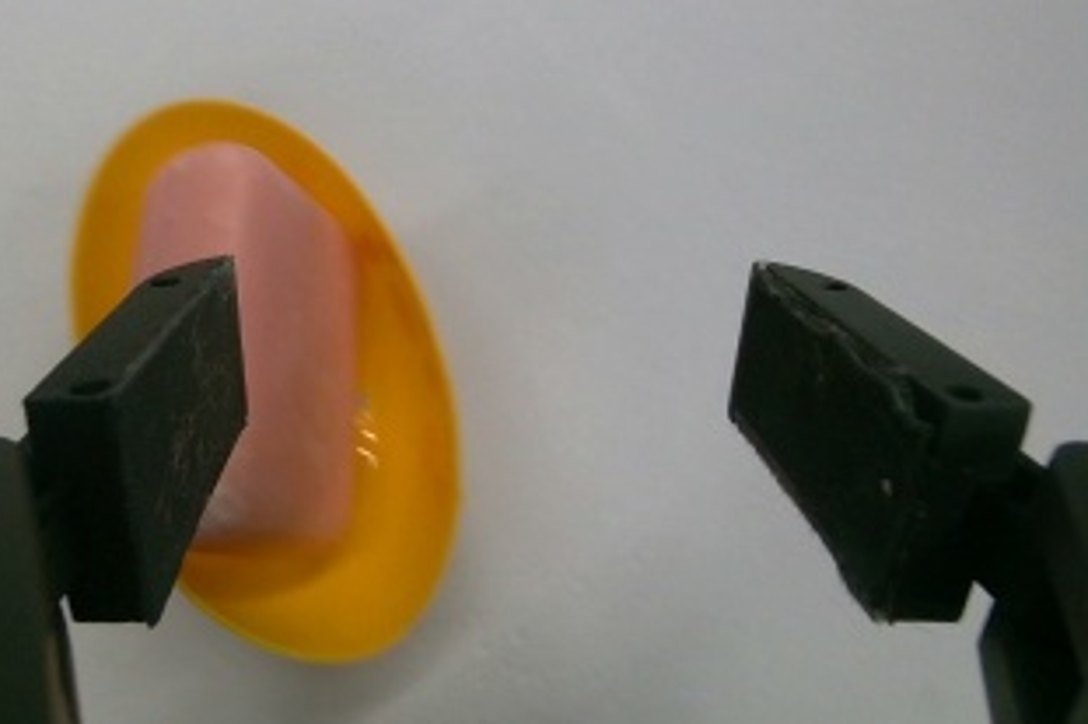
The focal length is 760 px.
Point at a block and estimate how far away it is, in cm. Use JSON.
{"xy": [281, 344], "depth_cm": 14.9}
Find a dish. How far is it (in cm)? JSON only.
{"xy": [400, 487], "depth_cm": 17.4}
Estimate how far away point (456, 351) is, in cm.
21.9
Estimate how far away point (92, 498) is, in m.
0.075
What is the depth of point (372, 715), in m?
0.185
